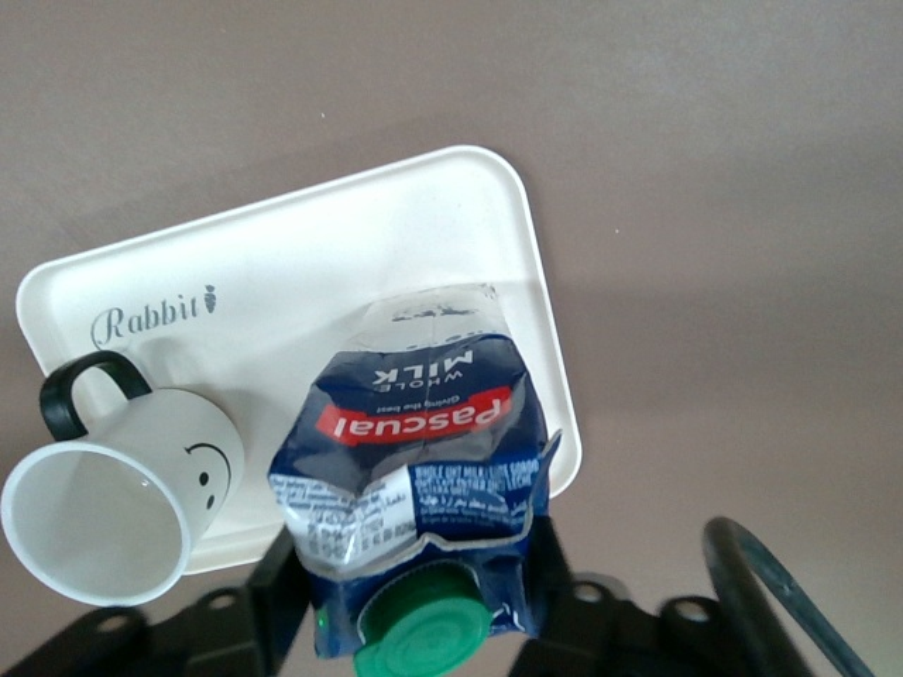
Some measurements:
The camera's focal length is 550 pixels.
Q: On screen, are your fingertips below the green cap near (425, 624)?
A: no
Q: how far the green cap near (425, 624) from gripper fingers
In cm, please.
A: 4.8 cm
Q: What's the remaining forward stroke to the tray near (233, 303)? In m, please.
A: 0.170 m
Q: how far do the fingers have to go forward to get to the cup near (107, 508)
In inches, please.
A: 6.1 in
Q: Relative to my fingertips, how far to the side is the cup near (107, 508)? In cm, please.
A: left by 19.4 cm
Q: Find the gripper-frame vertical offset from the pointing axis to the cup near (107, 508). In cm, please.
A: down by 5.8 cm
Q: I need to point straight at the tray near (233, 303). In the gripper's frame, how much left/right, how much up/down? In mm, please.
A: left by 119 mm, up by 63 mm
